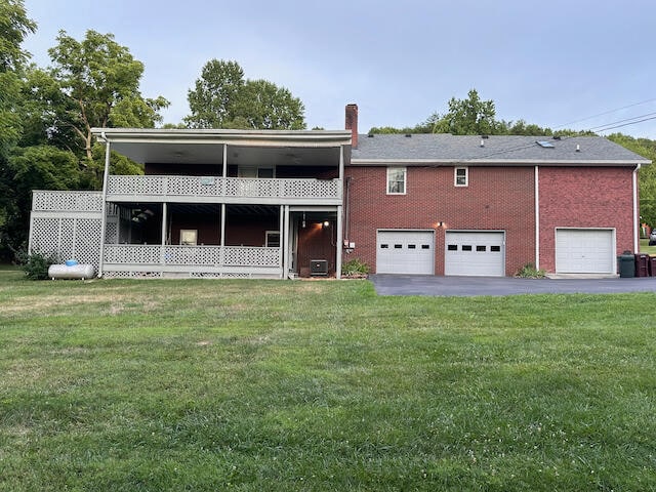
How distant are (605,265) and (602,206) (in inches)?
99.8

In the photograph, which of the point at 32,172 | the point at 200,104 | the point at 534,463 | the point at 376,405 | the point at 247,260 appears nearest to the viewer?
the point at 534,463

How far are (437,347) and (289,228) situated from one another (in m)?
13.6

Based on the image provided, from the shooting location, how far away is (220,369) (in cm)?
490

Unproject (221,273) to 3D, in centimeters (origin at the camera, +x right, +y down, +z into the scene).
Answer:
(-388, 99, 1648)

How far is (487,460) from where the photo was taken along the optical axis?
2.88 meters

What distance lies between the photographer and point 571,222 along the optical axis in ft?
62.9

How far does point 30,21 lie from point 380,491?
26.8 metres

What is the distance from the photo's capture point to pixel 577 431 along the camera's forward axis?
3258 mm

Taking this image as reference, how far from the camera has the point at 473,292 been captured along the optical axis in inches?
472

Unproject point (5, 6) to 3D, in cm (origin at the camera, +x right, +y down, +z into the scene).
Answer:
(-1346, -1000, 1883)

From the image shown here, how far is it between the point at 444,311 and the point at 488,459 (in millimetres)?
5968

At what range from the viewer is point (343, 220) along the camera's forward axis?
64.6 ft

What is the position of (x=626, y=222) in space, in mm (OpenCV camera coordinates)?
(12623, -974, 19047)

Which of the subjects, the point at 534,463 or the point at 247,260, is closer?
the point at 534,463

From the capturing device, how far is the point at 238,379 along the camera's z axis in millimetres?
4539

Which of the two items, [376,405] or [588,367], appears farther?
[588,367]

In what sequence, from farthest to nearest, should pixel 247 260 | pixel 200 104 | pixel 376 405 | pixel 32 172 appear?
1. pixel 200 104
2. pixel 32 172
3. pixel 247 260
4. pixel 376 405

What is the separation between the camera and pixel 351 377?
15.1 ft

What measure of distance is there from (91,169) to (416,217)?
19.5 meters

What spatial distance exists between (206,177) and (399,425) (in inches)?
586

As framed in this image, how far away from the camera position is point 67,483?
2645 mm

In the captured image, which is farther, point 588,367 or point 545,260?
point 545,260
